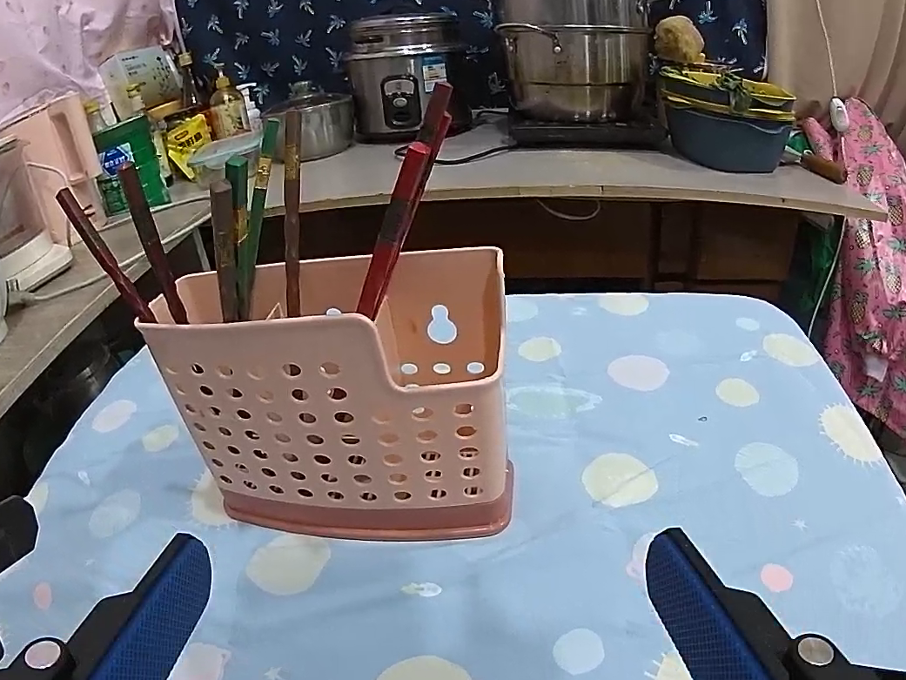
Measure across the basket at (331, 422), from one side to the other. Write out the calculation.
Real size ≈ 15.8 cm
Opposite edges: (317, 260), (336, 536)
Apparent size = √((336 - 317)² + (536 - 260)²) = 277 px
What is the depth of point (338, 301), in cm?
28.9
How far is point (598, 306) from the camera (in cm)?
47.7
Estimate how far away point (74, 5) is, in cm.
73.4
